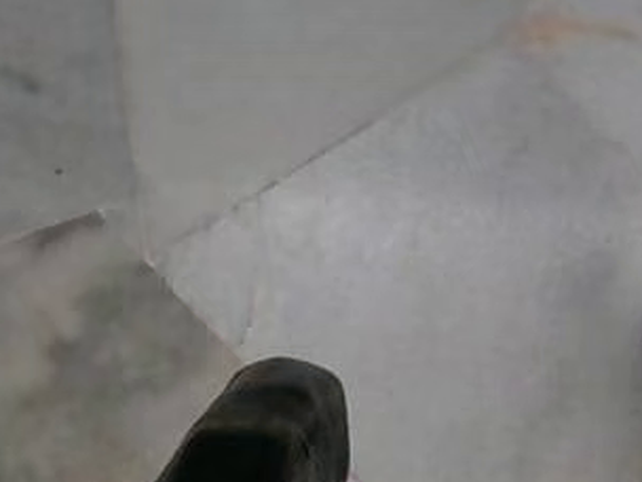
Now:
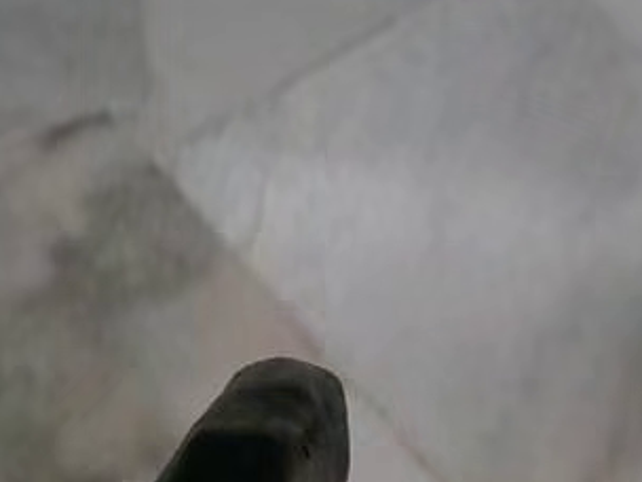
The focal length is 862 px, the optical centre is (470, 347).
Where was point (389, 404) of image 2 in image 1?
out of view
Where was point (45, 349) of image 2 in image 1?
[45, 447]
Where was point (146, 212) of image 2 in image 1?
[139, 311]
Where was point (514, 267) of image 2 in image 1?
[502, 355]
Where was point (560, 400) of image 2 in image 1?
out of view
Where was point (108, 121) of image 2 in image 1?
[98, 223]
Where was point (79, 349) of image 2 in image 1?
[78, 446]
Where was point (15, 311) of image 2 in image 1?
[14, 410]
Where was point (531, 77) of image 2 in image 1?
[511, 170]
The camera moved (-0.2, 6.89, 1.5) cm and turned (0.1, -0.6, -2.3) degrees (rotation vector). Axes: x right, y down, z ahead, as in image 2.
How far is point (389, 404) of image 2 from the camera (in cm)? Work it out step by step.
In image 1: out of view, so can't triangulate
Estimated depth ≈ 67.5 cm
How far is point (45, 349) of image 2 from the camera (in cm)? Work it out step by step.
In image 1: (45, 447)
Lens distortion: small
With the camera's turn undone = (45, 447) rotated by (-0.1, 0.6, 2.3) degrees = (52, 431)
Shift in y = 431 − 349 = 82 px
Pixels from centre = 431 − 347 = 84 px
Depth = (focal length × move down − pixels from centre × move ahead) ÷ shift = (862 × 6.89 − 84 × 1.5) ÷ 82 = (5939.18 − 126) ÷ 82 = 5813.18 ÷ 82 = 70.9 cm
